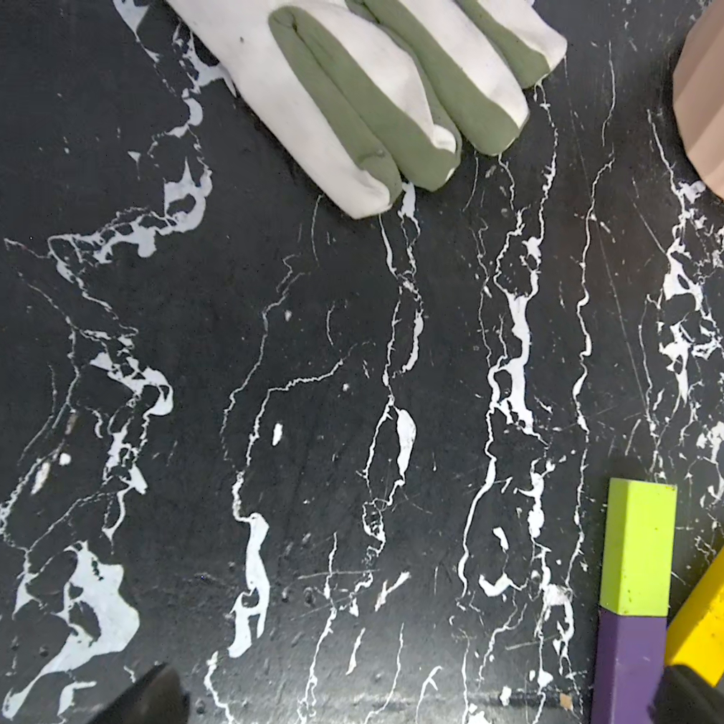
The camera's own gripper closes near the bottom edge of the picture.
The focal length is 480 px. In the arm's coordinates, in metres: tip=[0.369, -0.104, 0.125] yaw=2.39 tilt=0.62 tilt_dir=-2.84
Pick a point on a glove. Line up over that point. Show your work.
Glove: pixel (325, 64)
Where the gripper would land: (338, 564)
Offset right in the image ~ -0.009 m
Offset up in the image ~ 0.196 m
Image right, in the arm's axes = (cos(yaw), sin(yaw)) = (cos(2.39), sin(2.39)) = (-0.731, 0.683)
Image up, in the arm's axes = (-sin(yaw), cos(yaw)) = (-0.683, -0.731)
Move = offset right * image right + offset up * image up = -0.009 * (-0.731, 0.683) + 0.196 * (-0.683, -0.731) = (-0.127, -0.149) m
Goal = tip + move = (0.369, -0.104) + (-0.127, -0.149) = (0.242, -0.253) m
Distance to move = sqrt((-0.127)**2 + (-0.149)**2) = 0.196 m
Lined up before moving (within 0.02 m)? 0.196 >= 0.02, so no
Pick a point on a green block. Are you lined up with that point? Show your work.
Green block: pixel (640, 517)
Where the gripper would land: (338, 564)
Offset right in the image ~ 0.143 m
Offset up in the image ~ 0.014 m
Image right, in the arm's axes = (cos(yaw), sin(yaw)) = (cos(2.39), sin(2.39)) = (-0.731, 0.683)
Image up, in the arm's axes = (-sin(yaw), cos(yaw)) = (-0.683, -0.731)
Move = offset right * image right + offset up * image up = 0.143 * (-0.731, 0.683) + 0.014 * (-0.683, -0.731) = (-0.114, 0.087) m
Goal = tip + move = (0.369, -0.104) + (-0.114, 0.087) = (0.255, -0.017) m
Distance to move = sqrt((-0.114)**2 + 0.087**2) = 0.143 m
Lined up (within 0.02 m)? 0.143 >= 0.02, so no
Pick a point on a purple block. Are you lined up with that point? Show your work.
Purple block: pixel (631, 640)
Where the gripper would land: (338, 564)
Offset right in the image ~ 0.136 m
Offset up in the image ~ -0.040 m
Image right, in the arm's axes = (cos(yaw), sin(yaw)) = (cos(2.39), sin(2.39)) = (-0.731, 0.683)
Image up, in the arm's axes = (-sin(yaw), cos(yaw)) = (-0.683, -0.731)
Move = offset right * image right + offset up * image up = 0.136 * (-0.731, 0.683) + (-0.040) * (-0.683, -0.731) = (-0.072, 0.122) m
Goal = tip + move = (0.369, -0.104) + (-0.072, 0.122) = (0.297, 0.018) m
Distance to move = sqrt((-0.072)**2 + 0.122**2) = 0.142 m
Lined up (within 0.02 m)? 0.142 >= 0.02, so no
